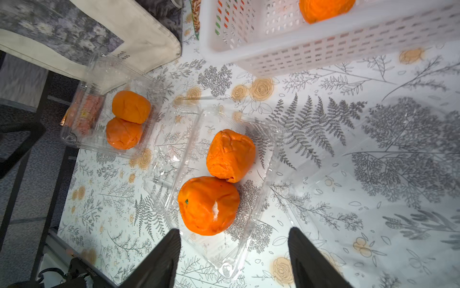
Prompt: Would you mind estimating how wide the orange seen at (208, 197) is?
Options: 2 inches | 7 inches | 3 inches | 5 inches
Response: 3 inches

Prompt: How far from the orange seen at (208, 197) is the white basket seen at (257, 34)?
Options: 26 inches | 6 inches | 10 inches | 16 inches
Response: 10 inches

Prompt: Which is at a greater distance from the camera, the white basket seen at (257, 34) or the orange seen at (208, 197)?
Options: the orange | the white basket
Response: the white basket

